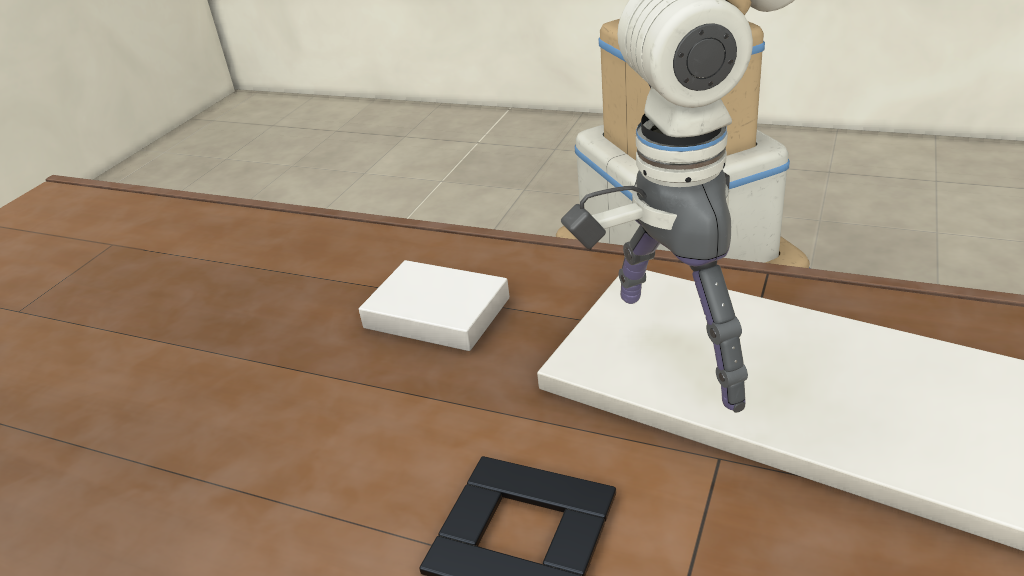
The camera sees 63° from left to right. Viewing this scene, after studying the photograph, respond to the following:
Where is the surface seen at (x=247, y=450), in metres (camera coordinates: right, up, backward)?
(-0.221, -0.136, -0.693)

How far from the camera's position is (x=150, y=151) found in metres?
3.228

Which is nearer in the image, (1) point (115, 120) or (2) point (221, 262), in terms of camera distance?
(2) point (221, 262)

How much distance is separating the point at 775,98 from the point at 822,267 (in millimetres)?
895

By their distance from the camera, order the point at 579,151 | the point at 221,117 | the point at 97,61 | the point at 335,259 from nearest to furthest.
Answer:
the point at 335,259 < the point at 579,151 < the point at 97,61 < the point at 221,117

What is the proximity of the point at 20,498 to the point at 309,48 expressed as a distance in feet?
9.929

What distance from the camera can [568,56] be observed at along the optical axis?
3021 millimetres

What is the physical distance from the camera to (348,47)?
335.8 centimetres

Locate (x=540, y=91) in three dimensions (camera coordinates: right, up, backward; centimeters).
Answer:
(10.8, 74.5, -314.4)

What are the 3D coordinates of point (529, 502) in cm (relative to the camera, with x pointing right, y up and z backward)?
(1.3, -15.9, -61.4)

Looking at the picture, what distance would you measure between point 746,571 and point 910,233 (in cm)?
196.0

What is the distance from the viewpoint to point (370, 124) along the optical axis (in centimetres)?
323.3

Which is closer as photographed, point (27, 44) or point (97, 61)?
point (27, 44)

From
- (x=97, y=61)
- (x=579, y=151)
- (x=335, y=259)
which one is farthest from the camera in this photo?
(x=97, y=61)

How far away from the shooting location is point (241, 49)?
3570mm

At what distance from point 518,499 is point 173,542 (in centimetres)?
26.0

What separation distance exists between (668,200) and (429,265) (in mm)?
361

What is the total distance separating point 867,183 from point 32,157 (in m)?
2.725

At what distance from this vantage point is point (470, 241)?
36.75 inches

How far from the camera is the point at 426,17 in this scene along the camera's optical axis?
314.8 cm

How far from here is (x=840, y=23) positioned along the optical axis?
2612 millimetres

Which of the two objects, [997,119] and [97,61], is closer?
[997,119]

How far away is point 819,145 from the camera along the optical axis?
2.718 m
